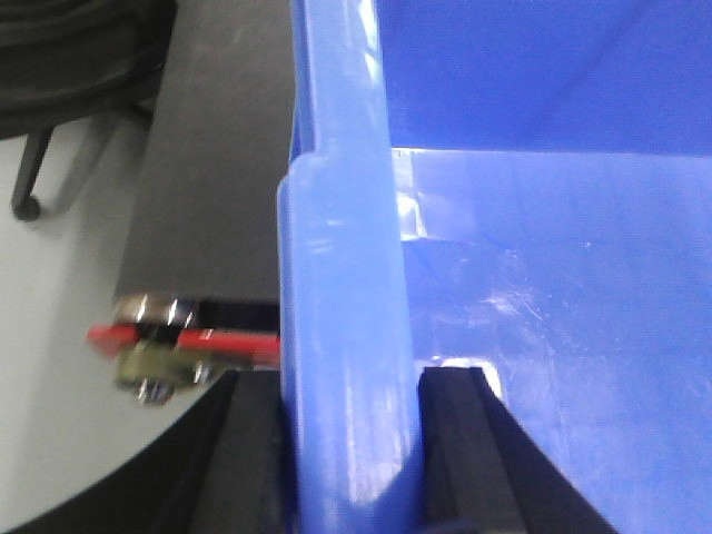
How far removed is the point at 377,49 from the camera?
11.5cm

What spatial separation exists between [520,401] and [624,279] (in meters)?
0.095

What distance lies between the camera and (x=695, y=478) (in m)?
0.281

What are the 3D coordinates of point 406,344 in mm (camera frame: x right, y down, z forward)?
(10, 16, 88)

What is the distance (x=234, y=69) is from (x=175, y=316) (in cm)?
26.4

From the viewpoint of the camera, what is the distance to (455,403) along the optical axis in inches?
3.44

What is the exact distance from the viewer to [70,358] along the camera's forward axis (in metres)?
1.191

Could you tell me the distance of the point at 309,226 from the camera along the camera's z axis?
9.5 centimetres

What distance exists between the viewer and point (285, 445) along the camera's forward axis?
0.085 m

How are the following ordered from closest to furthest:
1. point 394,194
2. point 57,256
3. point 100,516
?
point 100,516 < point 394,194 < point 57,256

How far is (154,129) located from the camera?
53.6 cm

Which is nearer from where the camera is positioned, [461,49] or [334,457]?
[334,457]

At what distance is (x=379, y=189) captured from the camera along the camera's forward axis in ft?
0.327

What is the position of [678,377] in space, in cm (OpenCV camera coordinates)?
(18.1, 7.2, 29.8)

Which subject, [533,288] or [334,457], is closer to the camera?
[334,457]

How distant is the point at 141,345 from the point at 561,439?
32.1 cm

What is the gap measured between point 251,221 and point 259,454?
41.1 cm

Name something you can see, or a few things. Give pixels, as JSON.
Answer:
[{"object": "black wheeled chair leg", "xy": [30, 178]}]
